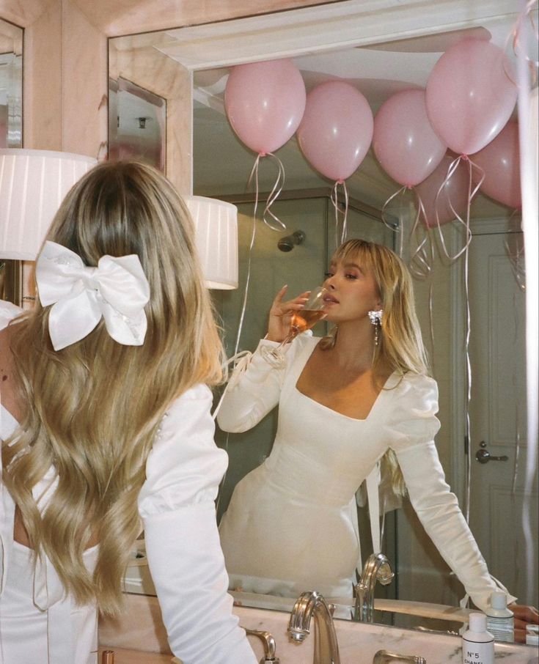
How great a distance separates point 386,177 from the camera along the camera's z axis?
1.41 metres

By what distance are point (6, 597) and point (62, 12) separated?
1.33 metres

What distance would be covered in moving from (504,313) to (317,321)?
1.16ft

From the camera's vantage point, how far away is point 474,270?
134 cm

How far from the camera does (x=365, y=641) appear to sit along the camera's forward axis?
54.5 inches

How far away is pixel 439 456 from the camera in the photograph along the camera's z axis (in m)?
1.36

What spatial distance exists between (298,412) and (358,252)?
13.3 inches

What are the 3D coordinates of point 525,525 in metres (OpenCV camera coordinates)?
(0.45, 0.34, 1.28)

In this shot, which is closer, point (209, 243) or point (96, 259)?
point (96, 259)

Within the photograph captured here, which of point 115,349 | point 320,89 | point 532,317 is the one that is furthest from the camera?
point 320,89

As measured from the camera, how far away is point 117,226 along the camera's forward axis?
3.28 feet

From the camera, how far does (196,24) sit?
1586 millimetres

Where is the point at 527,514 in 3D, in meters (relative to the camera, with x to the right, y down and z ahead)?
(0.45, 0.32, 1.28)

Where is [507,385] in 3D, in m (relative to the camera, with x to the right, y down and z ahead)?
(0.42, 0.10, 1.31)

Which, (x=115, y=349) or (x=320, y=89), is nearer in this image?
(x=115, y=349)

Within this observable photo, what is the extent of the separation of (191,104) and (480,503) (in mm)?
1014

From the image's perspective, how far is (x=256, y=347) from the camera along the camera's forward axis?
1.53 m

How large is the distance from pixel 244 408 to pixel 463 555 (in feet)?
1.67

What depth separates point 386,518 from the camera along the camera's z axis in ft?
4.56

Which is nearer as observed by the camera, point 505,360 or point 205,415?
point 205,415

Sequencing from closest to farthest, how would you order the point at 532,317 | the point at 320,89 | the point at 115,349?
the point at 115,349, the point at 532,317, the point at 320,89

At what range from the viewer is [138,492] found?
101 cm

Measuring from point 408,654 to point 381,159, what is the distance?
3.05 ft
